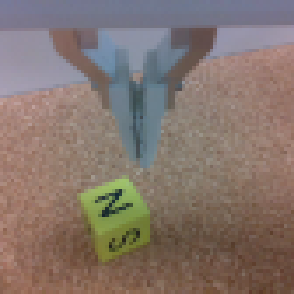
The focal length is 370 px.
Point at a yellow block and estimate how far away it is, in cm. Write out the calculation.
Location: (117, 218)
Edge pixels: (106, 183), (128, 250)
Size in the image = sqrt((128 - 106)^2 + (250 - 183)^2) = 71 px
True size: about 4.6 cm
Distance = focal length * true size / size in the image = 370 * 4.6 / 71 = 24.0 cm
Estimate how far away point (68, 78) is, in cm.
40.1
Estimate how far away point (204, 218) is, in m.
0.272
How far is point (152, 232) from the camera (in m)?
0.263
